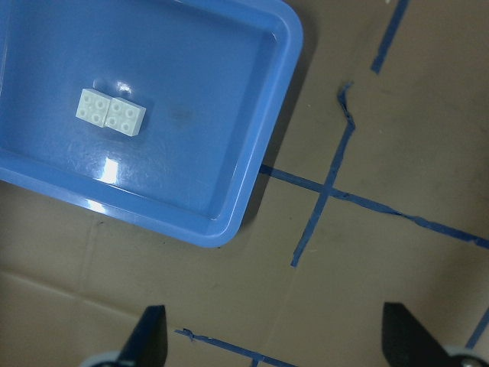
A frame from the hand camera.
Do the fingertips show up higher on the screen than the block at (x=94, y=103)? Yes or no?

No.

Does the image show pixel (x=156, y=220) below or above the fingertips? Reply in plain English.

Pixel (x=156, y=220) appears above the fingertips in the image.

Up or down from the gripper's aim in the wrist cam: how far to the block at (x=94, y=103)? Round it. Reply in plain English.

Roughly 12 centimeters up.

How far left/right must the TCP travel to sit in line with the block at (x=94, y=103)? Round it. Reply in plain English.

Should be 18 centimeters left.

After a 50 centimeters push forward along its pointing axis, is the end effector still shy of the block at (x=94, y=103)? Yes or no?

No

